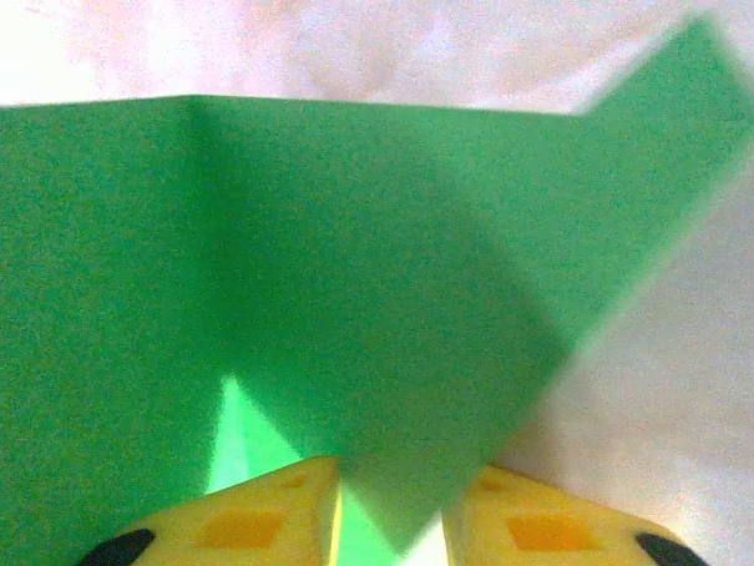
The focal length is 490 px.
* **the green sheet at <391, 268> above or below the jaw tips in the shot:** Above.
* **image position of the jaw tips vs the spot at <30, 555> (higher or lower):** Higher.
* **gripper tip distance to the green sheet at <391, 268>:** 4.2 cm.
